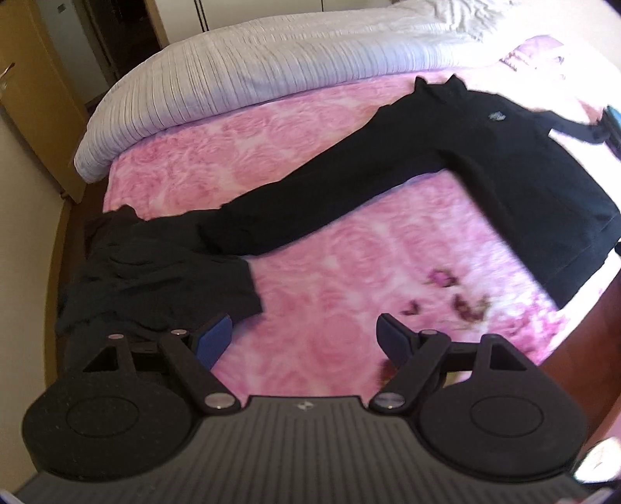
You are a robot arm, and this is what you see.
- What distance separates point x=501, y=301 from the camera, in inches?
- Maybe 14.6 in.
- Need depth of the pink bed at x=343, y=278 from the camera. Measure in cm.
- Depth: 41.0 cm.
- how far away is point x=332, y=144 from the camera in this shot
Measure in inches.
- Roughly 22.8 in from the viewpoint.
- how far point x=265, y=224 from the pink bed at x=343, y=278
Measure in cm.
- Roughly 14.2 cm.
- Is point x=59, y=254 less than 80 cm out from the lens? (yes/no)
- no
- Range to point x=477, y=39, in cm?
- Roughly 73.1 cm from the viewpoint.
